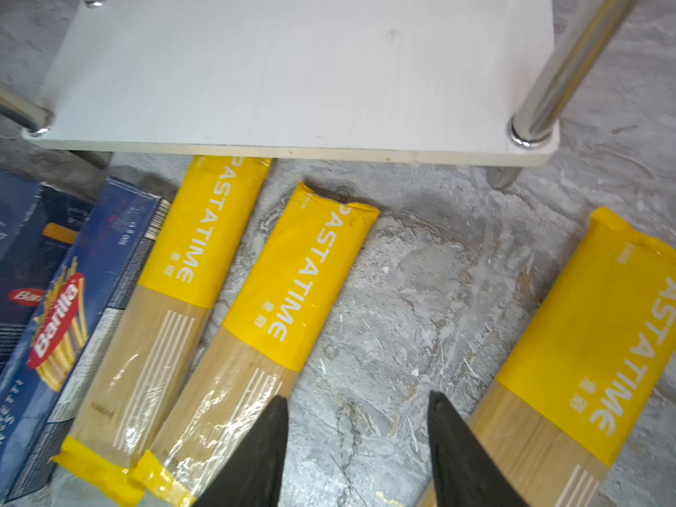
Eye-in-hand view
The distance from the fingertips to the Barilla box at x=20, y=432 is 338 mm.
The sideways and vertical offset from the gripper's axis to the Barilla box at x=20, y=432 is 290 mm left and 151 mm down.
